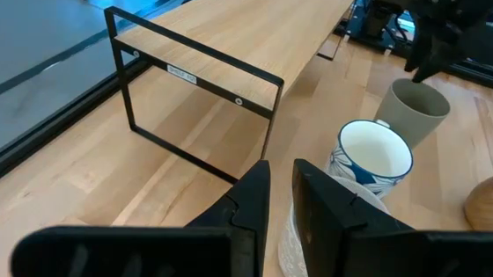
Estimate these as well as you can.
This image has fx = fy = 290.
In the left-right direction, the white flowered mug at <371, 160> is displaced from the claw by 11.4 cm to the right.
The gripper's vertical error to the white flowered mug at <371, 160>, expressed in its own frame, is 8.6 cm down.
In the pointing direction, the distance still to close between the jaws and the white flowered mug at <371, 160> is 17.8 cm.
